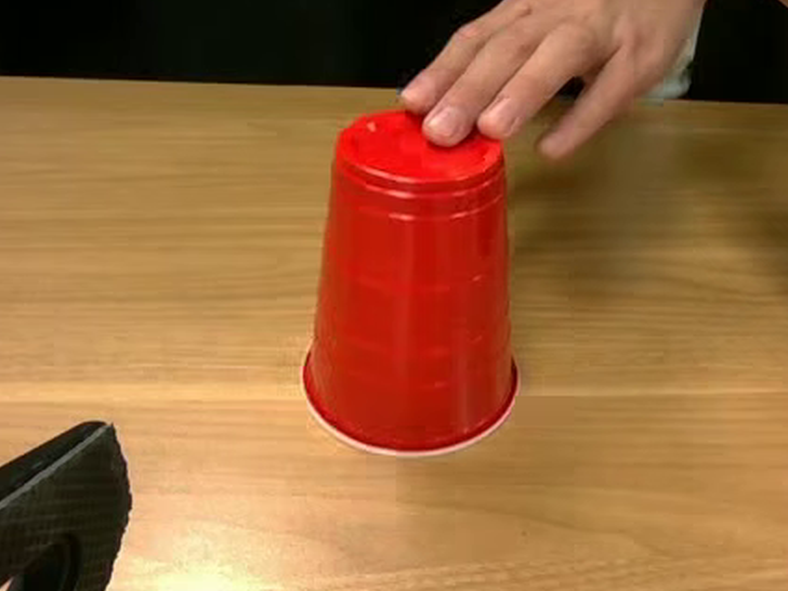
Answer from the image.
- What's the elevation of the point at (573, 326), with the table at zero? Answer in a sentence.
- Its height is 0.0 cm.
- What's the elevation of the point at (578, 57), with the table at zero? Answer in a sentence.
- Its height is 13.6 cm.
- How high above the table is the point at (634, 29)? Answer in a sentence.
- Its height is 14.1 cm.
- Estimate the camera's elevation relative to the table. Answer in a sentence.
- The camera is at 22.9 cm.
